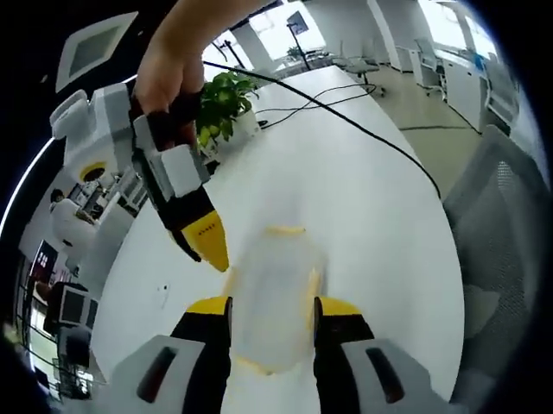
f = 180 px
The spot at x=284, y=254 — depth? 12 in
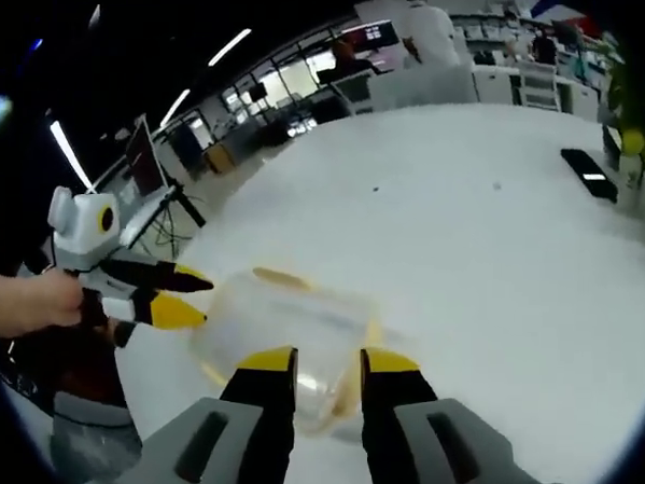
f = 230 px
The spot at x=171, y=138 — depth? 168 in
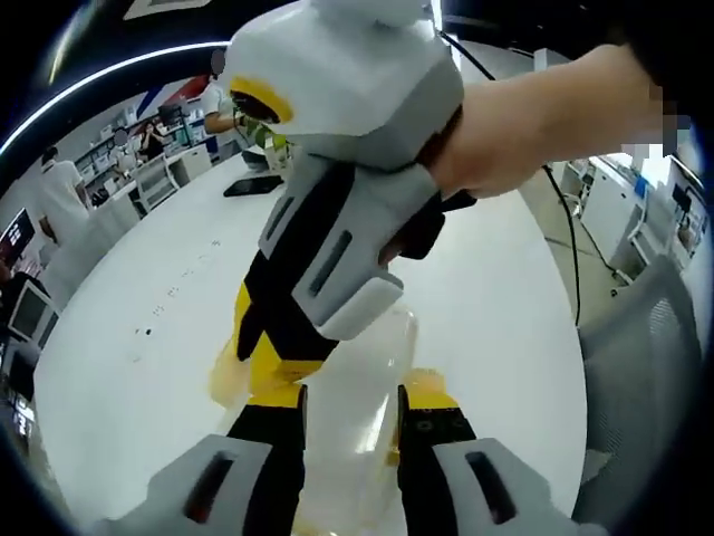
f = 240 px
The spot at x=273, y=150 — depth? 23 in
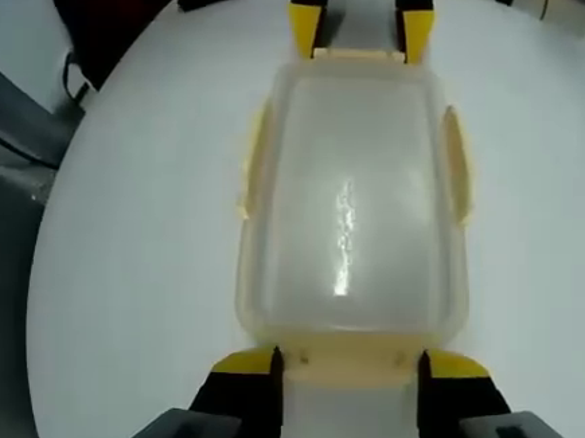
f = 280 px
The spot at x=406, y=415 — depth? 4 in
